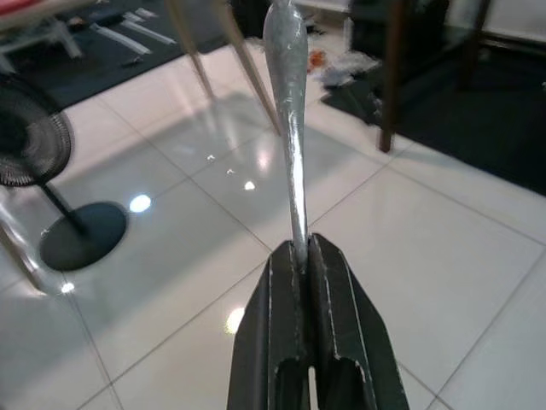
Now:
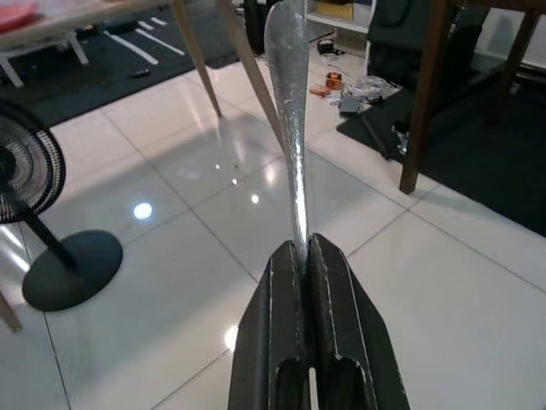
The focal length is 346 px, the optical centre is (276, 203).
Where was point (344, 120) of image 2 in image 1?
[327, 92]
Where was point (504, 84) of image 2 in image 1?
[472, 52]
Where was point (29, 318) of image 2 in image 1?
[49, 276]
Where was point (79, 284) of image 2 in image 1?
[91, 246]
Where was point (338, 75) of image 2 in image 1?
[321, 52]
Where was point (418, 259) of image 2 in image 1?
[395, 206]
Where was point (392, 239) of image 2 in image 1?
[372, 191]
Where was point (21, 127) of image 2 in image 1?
[32, 101]
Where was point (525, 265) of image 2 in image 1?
[489, 205]
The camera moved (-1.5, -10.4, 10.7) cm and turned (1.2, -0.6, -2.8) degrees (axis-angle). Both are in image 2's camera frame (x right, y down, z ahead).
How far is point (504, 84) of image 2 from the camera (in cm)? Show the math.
Match in image 1: (472, 52)
Lens distortion: small
Corrected for the turn = (472, 52) rotated by (-1.2, 0.6, 2.8) degrees = (482, 69)
Disparity in x = 482 - 504 = -22 px
Pixels from centre = 482 - 276 = 206 px
Depth = (focal length * move right - pixels from centre * move ahead) / disparity = (346 * (-1.5) - 206 * 10.7) / (-22) = (-519 - 2204.2) / (-22) = -2723.2 / (-22) = 123.8 cm
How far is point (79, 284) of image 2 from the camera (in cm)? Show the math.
Match in image 1: (91, 246)
Lens distortion: small
Corrected for the turn = (91, 246) rotated by (-1.2, 0.6, 2.8) degrees = (93, 244)
Disparity in y = 244 - 284 = -40 px
Pixels from centre = 244 - 203 = 41 px
Depth = (focal length * move down - pixels from centre * move ahead) / disparity = (346 * (-10.4) - 41 * 10.7) / (-40) = (-3598.4 - 438.7) / (-40) = -4037.1 / (-40) = 100.9 cm
